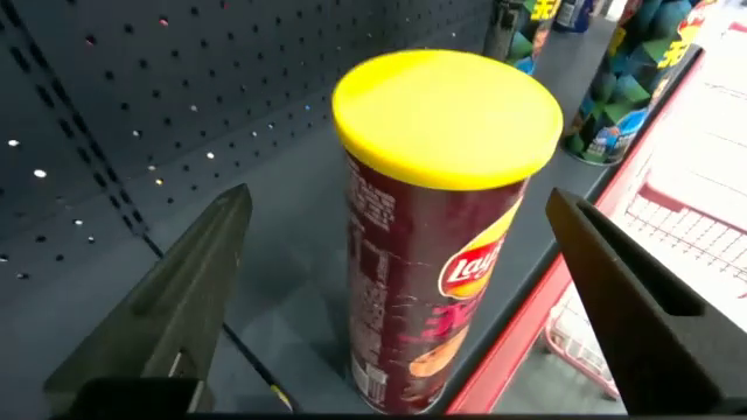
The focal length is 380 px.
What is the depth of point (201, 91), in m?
0.337
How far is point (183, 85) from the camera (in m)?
0.325
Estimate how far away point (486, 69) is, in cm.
13.3
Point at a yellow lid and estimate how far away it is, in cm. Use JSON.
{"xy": [449, 120], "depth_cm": 11.4}
